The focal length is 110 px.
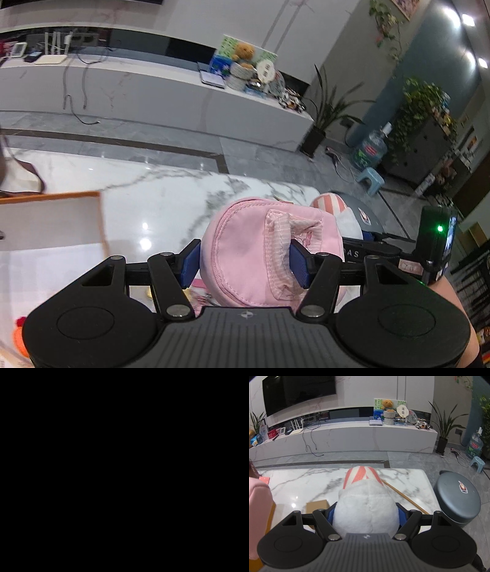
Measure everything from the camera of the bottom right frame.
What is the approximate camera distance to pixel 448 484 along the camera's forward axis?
35.0 centimetres

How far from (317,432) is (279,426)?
0.93 m

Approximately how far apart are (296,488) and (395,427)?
110.4 centimetres

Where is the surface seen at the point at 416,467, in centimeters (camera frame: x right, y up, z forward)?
(50.1, 10.4, 107.6)

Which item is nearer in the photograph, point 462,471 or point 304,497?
point 304,497

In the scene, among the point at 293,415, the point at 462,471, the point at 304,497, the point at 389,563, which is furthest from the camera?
the point at 293,415

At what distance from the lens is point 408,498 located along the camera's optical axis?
12.23 inches

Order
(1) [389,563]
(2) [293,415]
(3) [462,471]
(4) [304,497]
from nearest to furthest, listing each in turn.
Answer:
(1) [389,563]
(4) [304,497]
(3) [462,471]
(2) [293,415]

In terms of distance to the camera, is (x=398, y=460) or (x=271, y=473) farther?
(x=398, y=460)

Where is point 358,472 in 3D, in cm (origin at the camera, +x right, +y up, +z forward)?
(-1.0, 0.6, 12.8)

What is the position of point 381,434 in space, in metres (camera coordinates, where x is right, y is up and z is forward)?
(0.148, 0.467, 1.167)

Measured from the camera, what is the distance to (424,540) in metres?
0.05

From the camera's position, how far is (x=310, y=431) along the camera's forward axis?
1126 millimetres

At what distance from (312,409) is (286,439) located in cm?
53.6

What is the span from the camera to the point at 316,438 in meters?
1.19

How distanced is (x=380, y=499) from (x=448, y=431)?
1.55 metres

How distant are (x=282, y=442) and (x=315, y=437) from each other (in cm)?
57.0

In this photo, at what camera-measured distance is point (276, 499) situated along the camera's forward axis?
308 millimetres

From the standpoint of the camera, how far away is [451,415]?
103.5cm

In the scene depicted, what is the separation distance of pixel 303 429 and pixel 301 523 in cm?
152.5

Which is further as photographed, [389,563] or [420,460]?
[420,460]

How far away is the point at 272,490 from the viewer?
0.34m

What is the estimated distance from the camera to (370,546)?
49 mm
